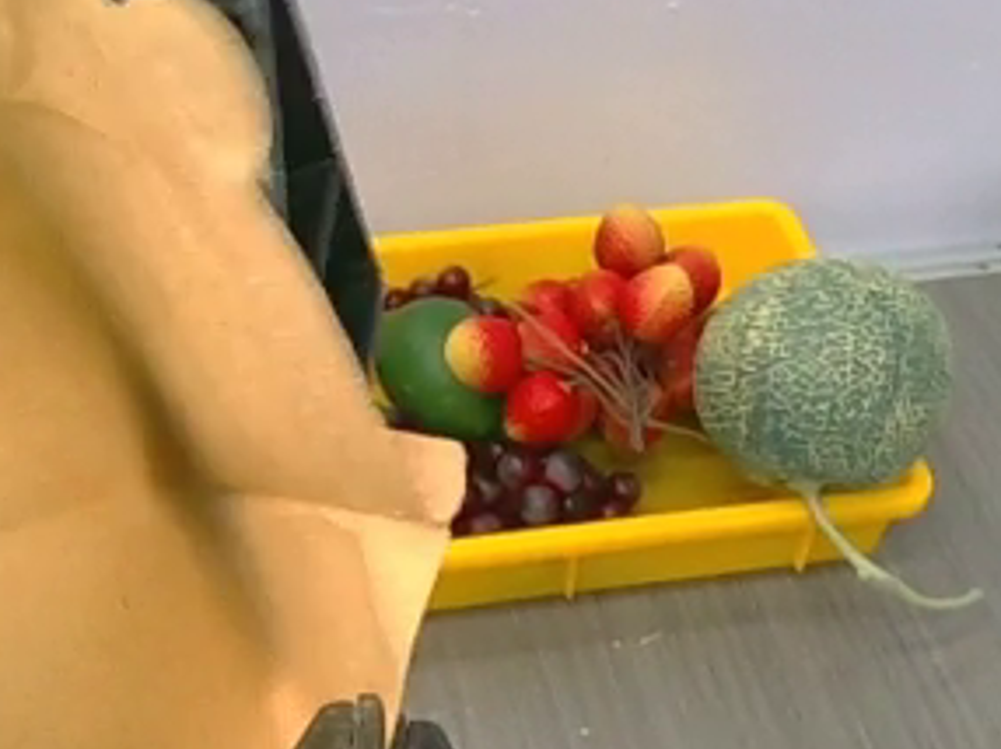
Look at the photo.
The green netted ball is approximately 11.5 cm in width.
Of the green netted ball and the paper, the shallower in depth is the paper.
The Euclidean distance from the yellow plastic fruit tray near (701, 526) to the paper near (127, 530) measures 54.9 cm.
